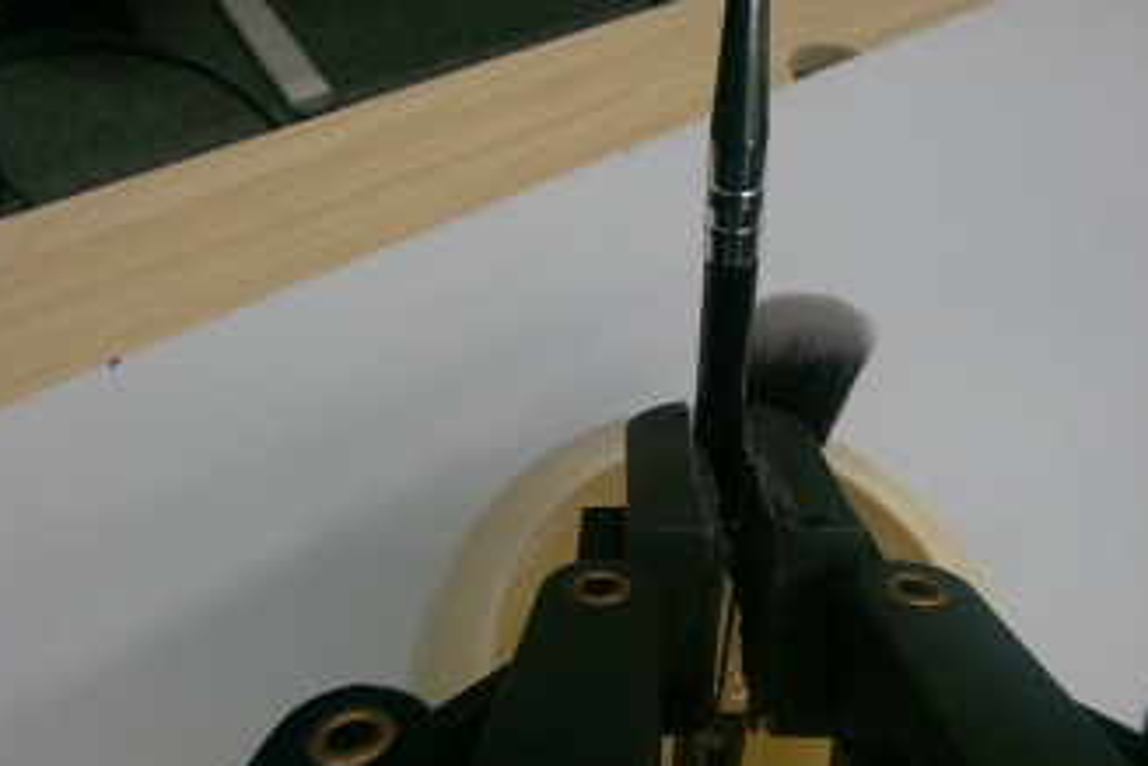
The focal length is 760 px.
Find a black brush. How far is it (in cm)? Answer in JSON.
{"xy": [810, 341], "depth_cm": 9.4}
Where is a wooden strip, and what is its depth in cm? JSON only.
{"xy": [43, 292], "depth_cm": 26.7}
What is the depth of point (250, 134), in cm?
115.8
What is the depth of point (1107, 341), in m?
0.297
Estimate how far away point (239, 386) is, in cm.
23.7
